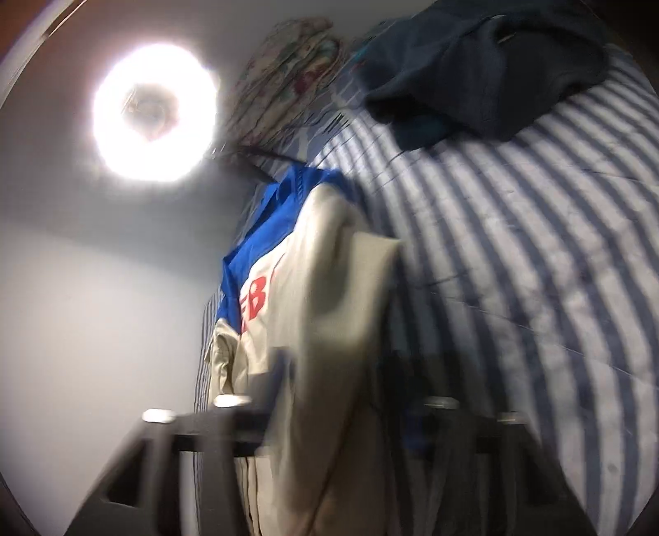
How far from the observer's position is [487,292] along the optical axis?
0.11 metres

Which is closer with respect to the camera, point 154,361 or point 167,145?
point 167,145

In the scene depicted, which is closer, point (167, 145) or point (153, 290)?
point (167, 145)

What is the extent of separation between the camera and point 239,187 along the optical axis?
976mm

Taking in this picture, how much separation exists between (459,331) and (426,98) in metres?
0.17

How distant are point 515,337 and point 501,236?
54mm

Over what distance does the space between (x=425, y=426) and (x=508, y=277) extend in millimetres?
83

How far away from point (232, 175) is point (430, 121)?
3.313 feet

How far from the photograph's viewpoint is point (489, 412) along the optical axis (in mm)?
87

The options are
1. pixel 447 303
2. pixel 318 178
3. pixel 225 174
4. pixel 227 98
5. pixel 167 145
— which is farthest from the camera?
pixel 225 174

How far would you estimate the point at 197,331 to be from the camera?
64.9 centimetres

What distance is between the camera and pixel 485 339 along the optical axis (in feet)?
0.34

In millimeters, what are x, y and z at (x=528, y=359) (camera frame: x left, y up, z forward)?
(-88, -33, 81)

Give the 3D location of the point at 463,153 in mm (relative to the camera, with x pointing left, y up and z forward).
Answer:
(-97, 94, 145)

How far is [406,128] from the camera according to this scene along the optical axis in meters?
0.18

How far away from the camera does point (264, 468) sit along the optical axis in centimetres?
17.5

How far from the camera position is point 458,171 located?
0.14 metres

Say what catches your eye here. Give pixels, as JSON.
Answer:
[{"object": "folded sleeve", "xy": [350, 297]}]
